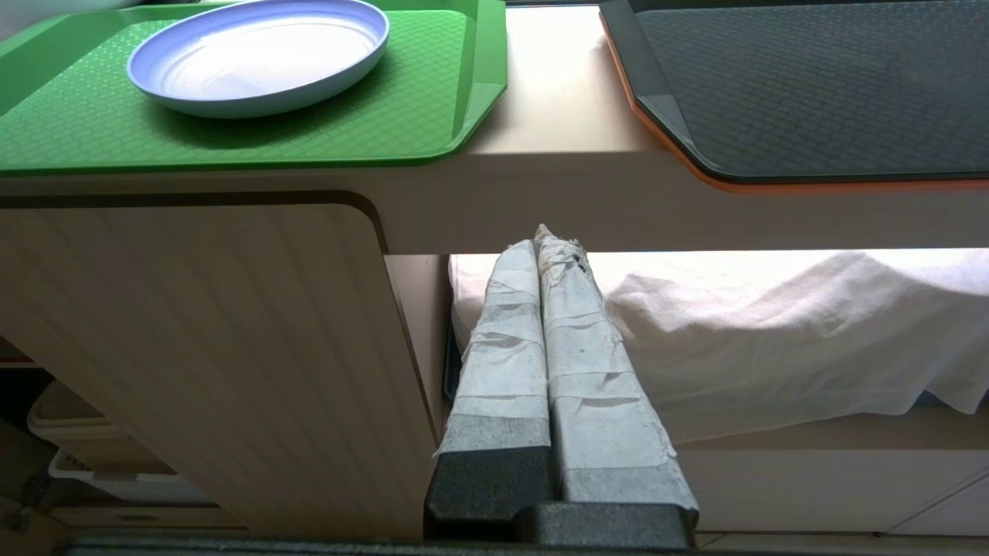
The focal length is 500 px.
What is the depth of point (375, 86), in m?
0.387
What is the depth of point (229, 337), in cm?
47.8
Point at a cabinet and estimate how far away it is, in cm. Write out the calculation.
Position in the image: (201, 347)
Edges: (49, 370), (416, 370)
Size in pixels = 416 − 49 = 367 px
True size ≈ 39.4 cm
Depth = focal length × true size ÷ size in pixels = 500 × 39.4 ÷ 367 = 53.7 cm
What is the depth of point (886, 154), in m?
0.291
